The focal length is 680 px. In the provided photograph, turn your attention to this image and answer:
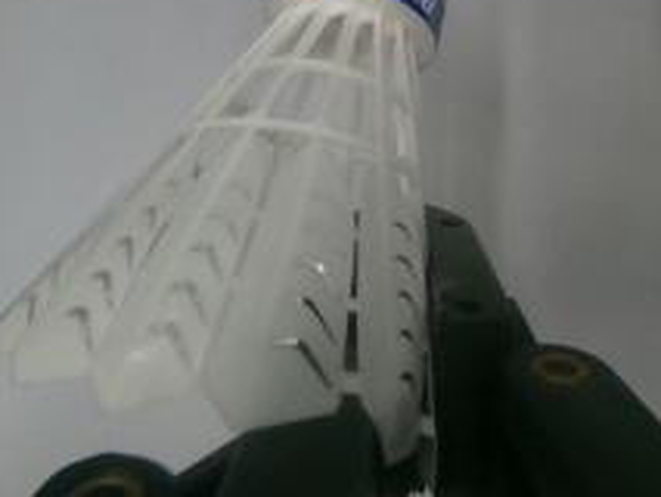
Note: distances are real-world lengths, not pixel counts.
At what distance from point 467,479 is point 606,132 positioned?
126 mm

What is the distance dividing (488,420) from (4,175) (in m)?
0.152

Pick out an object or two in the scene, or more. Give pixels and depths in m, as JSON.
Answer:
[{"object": "shuttlecock", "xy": [299, 194], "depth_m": 0.080}]

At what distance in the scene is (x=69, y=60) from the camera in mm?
183

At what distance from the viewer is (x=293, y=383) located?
73mm

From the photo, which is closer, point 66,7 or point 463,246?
point 463,246

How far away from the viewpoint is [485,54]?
7.01 inches

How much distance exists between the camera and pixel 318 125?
0.083 m

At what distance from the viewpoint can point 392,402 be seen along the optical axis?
7.9 centimetres

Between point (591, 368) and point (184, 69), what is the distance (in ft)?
0.460

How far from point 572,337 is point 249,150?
0.382 feet

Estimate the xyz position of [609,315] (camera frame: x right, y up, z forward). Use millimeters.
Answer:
(70, -17, 169)

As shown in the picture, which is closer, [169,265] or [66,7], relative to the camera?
[169,265]

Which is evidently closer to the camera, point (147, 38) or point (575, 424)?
point (575, 424)

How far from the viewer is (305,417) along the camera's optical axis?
0.072 metres

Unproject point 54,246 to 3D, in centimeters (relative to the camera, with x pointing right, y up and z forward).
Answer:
(-7.2, 0.0, 17.6)

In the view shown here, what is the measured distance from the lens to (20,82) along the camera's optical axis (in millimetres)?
183

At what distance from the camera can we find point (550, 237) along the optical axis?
0.563 feet
